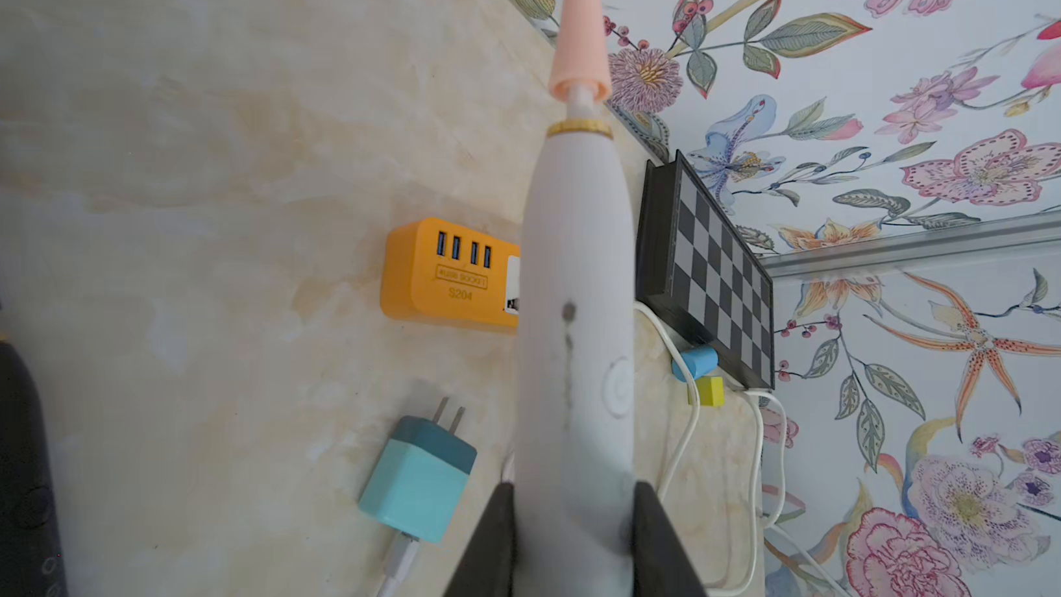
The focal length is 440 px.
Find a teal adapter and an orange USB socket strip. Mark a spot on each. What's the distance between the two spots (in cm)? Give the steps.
Teal adapter: pixel (419, 480), depth ≈ 20.7 cm
Orange USB socket strip: pixel (449, 272), depth ≈ 23.2 cm
Difference across the image ≈ 9.2 cm
Depth difference = 23.2 − 20.7 = 2.5 cm
Distance = √(difference across the image² + depth difference²) = √(9.2² + 2.5²) = 9.5 cm
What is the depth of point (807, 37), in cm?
38.5
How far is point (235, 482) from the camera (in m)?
0.176
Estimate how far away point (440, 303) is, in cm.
22.6
